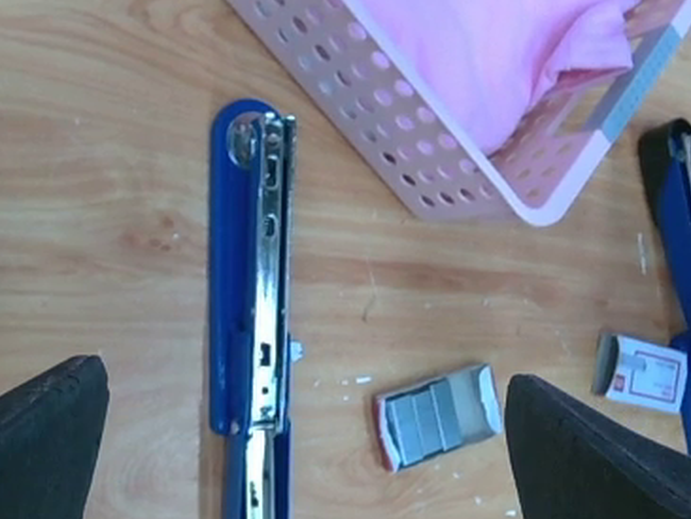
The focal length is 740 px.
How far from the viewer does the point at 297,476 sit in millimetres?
350

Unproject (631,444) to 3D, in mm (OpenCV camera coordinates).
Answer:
(40, 26, 104)

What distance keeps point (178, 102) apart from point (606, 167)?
0.275 metres

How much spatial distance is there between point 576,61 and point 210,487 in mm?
264

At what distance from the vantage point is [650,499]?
0.087m

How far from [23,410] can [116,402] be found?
0.688ft

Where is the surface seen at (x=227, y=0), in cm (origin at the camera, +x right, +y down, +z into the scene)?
(-5.5, -12.1, 34.6)

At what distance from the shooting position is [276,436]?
32.0 centimetres

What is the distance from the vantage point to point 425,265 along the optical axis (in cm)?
39.5

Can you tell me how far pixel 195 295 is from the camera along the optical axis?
330 millimetres

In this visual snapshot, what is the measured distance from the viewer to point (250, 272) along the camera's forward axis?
0.320 m

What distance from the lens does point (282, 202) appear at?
0.325 meters

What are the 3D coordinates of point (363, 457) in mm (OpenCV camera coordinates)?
(9, 100, 368)

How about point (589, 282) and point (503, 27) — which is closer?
point (503, 27)

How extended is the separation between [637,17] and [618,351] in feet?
0.619

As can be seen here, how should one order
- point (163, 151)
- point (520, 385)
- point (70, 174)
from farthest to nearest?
point (163, 151), point (70, 174), point (520, 385)

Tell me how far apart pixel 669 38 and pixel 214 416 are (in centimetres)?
28.5

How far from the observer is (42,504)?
4.42 inches

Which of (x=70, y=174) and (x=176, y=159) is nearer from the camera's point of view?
(x=70, y=174)

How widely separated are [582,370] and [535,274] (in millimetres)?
69

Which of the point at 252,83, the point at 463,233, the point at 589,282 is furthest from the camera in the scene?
the point at 589,282

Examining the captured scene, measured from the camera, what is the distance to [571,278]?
449 millimetres

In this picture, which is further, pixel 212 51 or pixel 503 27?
pixel 503 27
